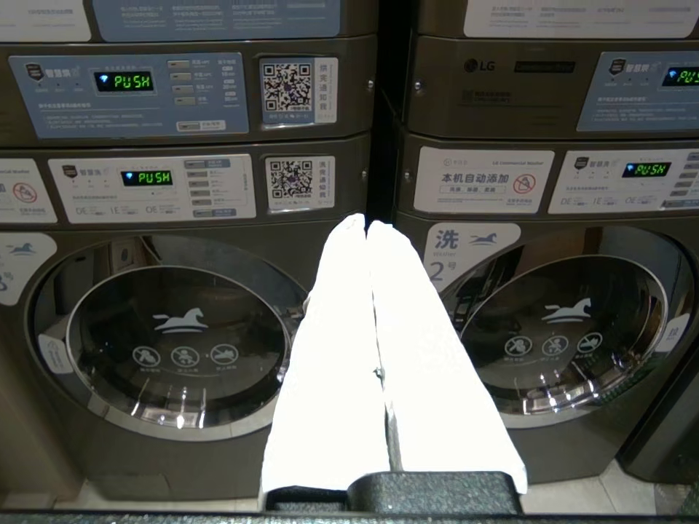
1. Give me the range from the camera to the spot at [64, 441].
111.7 cm.
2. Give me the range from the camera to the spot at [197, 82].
59.4 cm.
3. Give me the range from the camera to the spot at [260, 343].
91.9 cm.
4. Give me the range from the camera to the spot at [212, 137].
64.0 cm.
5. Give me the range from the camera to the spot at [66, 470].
116.6 cm.
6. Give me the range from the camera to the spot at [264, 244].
76.4 cm.
